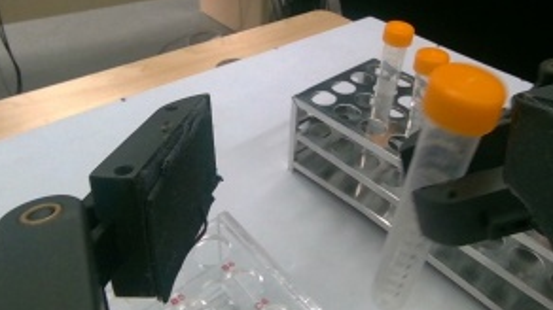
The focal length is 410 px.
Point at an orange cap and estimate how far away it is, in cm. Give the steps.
Pixel: (464, 95)
Endpoints: (426, 87), (501, 110)
Apparent span = √((501 - 426)² + (110 - 87)²) = 78 px
True span ≈ 2.0 cm
Depth = focal length · true span / apparent span = 410 · 2.0 / 78 = 10.5 cm
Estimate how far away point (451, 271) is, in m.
0.26
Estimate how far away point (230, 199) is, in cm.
31.2
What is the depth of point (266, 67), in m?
0.49
